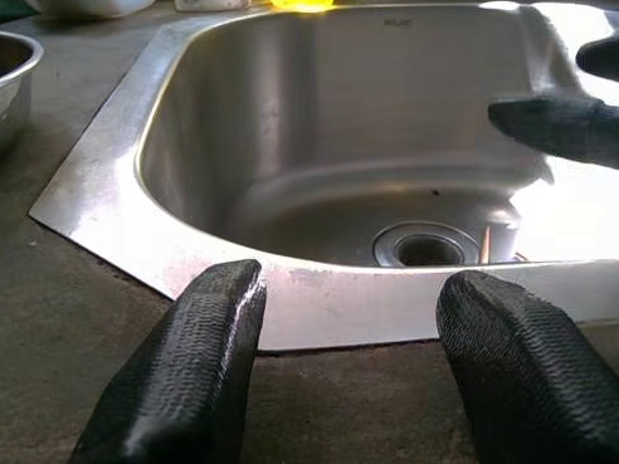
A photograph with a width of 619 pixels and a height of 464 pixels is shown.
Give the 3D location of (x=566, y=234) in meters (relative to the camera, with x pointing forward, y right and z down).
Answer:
(0.507, 0.258, 0.003)

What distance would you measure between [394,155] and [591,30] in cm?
22.4

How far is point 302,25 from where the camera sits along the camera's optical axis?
495 mm

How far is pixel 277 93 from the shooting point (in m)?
0.501

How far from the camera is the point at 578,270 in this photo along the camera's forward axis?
0.127m

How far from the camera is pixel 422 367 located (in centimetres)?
10.1

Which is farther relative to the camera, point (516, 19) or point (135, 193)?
point (516, 19)

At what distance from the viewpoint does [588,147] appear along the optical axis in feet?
0.676

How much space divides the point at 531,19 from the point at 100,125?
1.487 feet

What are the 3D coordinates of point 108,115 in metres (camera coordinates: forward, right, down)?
(0.239, -0.094, -0.055)

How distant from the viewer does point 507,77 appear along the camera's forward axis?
21.00 inches

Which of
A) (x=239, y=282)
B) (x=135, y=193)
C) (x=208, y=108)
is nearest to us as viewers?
(x=239, y=282)

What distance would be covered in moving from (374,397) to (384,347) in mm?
13

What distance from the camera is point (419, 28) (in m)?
0.518

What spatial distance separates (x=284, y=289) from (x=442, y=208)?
18.10 inches

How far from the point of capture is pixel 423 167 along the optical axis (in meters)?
0.581

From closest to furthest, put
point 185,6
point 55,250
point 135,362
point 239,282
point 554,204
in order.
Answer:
1. point 135,362
2. point 239,282
3. point 55,250
4. point 185,6
5. point 554,204

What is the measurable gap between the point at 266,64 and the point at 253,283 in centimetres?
41.7

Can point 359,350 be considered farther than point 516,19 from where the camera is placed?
No

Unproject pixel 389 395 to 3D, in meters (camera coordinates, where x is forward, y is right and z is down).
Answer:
(0.095, 0.015, 0.031)

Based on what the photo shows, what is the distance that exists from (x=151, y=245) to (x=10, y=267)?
0.119 ft

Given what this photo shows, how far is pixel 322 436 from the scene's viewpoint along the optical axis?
0.088 m

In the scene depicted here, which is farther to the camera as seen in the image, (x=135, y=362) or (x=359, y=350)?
(x=359, y=350)
